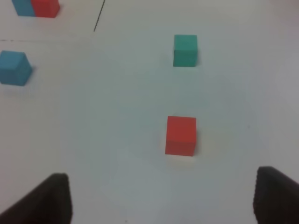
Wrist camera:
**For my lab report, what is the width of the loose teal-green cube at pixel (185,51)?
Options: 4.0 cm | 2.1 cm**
4.0 cm

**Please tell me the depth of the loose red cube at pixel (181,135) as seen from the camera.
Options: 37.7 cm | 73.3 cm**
37.7 cm

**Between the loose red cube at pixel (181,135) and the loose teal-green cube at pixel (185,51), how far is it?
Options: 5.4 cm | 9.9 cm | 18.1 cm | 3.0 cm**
18.1 cm

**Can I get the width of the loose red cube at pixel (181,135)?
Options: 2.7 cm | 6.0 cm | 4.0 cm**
4.0 cm

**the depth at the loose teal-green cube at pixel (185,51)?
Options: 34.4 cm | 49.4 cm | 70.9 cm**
49.4 cm

